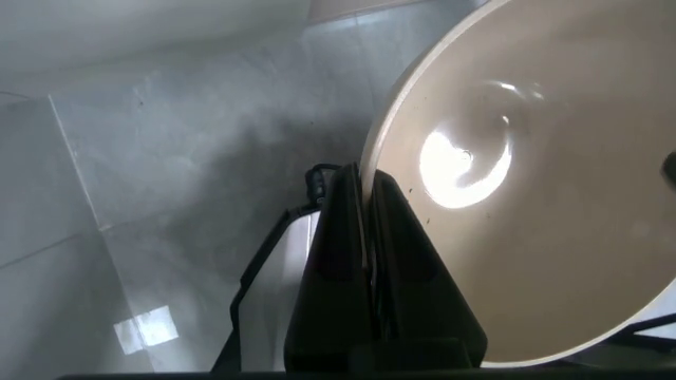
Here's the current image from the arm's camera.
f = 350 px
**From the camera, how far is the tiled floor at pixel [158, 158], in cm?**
59.4 centimeters

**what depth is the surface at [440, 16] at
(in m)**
0.643 meters

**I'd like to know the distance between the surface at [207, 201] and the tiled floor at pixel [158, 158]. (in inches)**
4.3 inches

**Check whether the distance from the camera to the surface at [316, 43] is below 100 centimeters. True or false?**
True

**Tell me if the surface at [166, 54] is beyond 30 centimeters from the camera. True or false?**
True

